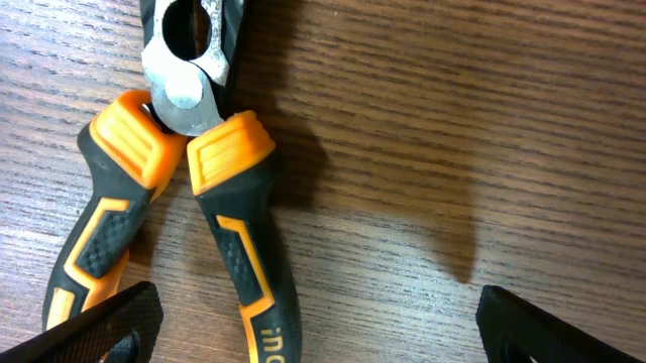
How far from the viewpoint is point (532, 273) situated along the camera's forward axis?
0.102 meters

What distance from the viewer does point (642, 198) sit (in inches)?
3.63

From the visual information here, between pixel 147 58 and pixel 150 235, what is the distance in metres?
0.057

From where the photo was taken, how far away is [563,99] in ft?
0.273

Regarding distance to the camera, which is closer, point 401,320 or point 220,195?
point 220,195

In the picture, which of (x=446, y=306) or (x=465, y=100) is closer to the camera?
(x=465, y=100)

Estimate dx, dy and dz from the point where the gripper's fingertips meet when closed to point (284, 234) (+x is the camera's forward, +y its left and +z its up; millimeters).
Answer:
(5, 11, 18)

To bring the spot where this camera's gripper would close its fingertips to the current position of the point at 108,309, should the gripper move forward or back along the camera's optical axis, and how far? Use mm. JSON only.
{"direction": "back", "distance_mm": 21}

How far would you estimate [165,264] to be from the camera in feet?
0.345

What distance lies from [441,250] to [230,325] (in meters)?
0.076

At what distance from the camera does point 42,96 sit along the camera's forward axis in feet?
0.285

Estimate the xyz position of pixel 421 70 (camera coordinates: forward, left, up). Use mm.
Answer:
(82, -25, 28)

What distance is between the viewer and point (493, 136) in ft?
0.286

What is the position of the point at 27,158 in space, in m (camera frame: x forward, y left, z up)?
(0.093, 0.084, 0.006)

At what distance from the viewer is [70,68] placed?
84 mm

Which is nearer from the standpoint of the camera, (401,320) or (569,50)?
(569,50)

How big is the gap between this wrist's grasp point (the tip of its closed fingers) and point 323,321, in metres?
0.022

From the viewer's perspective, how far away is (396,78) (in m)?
0.083

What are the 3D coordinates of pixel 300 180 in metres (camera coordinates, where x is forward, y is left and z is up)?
(0.093, 0.006, 0.000)

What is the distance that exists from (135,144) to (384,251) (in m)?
0.073

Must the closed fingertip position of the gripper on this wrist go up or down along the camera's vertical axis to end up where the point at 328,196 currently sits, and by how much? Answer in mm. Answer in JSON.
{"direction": "up", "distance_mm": 30}

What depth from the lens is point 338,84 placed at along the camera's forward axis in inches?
3.28

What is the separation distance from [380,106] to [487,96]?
0.027 metres

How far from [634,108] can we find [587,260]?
0.152 ft
